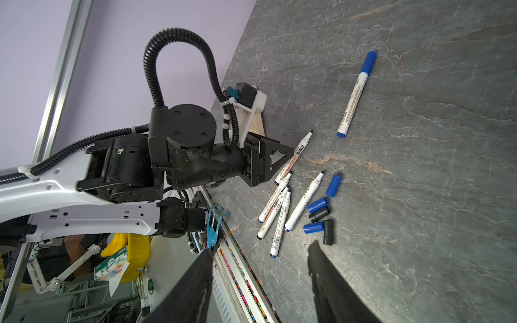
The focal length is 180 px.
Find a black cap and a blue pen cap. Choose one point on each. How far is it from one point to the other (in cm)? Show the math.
Black cap: at (324, 212), depth: about 29.3 cm
Blue pen cap: at (311, 228), depth: about 30.1 cm
Difference in the image plane: about 3.2 cm
Depth difference = 30.1 - 29.3 = 0.8 cm
Distance = sqrt(difference in the image plane^2 + depth difference^2) = sqrt(3.2^2 + 0.8^2) = 3.3 cm
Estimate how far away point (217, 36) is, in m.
0.622
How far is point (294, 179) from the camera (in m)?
0.358
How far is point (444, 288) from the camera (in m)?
0.196
